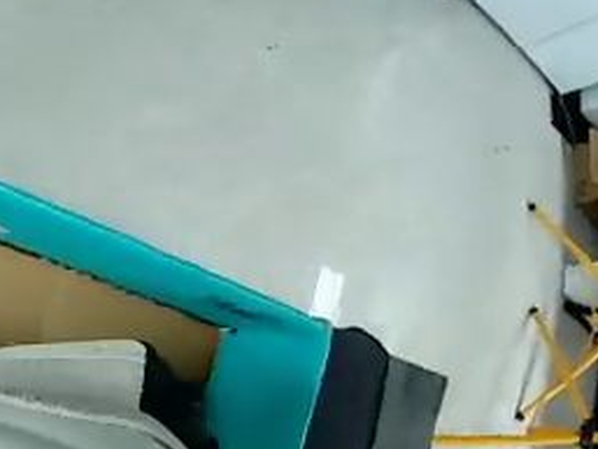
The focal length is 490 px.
- point [322, 233] vs point [324, 17] nearer: point [322, 233]
- depth diff point [452, 54] - point [171, 201]: 0.84m
- point [461, 161] depth from viewpoint: 1.89m
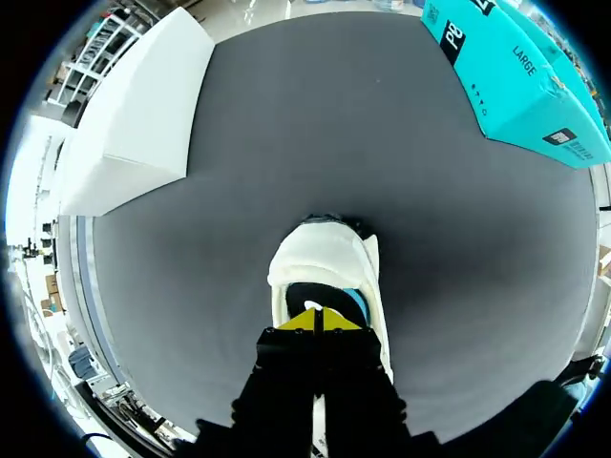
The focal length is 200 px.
- point [438, 173] depth from viewpoint: 0.18m
